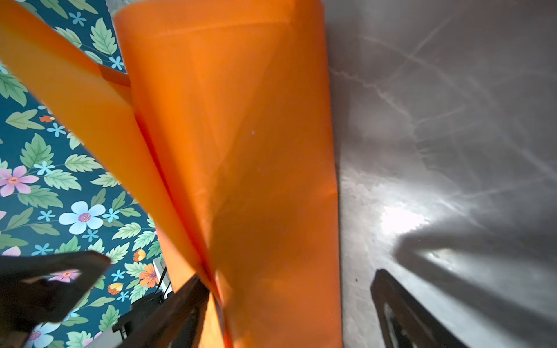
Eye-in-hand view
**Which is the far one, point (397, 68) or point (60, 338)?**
point (60, 338)

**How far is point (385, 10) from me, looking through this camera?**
7.8 cm

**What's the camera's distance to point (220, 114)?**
7.0 cm

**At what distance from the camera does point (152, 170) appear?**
7.6 cm

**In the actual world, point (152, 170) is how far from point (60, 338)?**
87.2 cm

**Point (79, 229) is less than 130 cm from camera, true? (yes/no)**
yes

